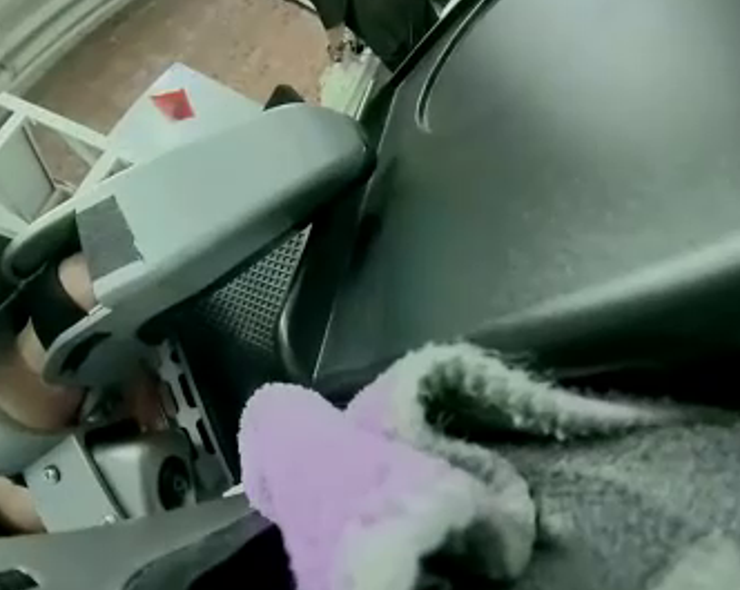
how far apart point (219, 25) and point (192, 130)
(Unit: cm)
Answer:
175.7 centimeters
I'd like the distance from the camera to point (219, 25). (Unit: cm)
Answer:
210.8 centimeters
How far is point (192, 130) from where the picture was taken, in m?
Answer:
1.205 meters
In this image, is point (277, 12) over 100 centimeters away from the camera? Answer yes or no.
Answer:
yes
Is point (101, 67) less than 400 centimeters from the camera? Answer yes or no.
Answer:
yes
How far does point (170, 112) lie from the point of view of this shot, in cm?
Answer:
116.5 centimeters
